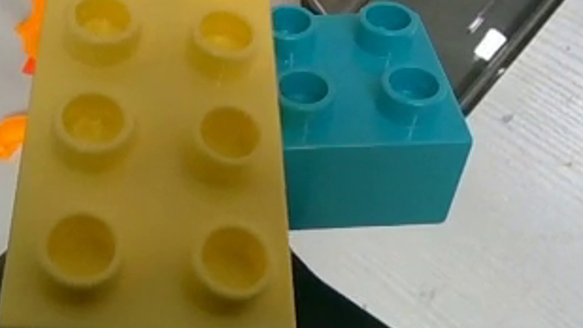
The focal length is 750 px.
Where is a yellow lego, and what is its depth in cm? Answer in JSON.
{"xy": [148, 249], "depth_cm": 8.4}
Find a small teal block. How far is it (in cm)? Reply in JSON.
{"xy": [378, 142], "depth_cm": 12.2}
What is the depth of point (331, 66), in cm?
13.5
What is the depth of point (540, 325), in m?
0.33
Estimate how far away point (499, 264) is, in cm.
33.3
